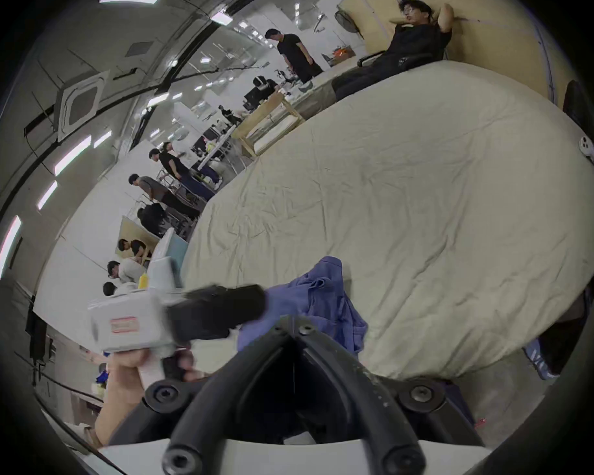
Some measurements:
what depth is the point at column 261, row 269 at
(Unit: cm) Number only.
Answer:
50.0
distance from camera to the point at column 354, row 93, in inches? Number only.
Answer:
31.3
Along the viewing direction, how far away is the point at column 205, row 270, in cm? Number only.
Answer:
73.6
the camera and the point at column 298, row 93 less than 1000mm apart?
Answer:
No.
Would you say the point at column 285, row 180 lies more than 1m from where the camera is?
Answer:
No.
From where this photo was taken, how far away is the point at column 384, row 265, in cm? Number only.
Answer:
29.4
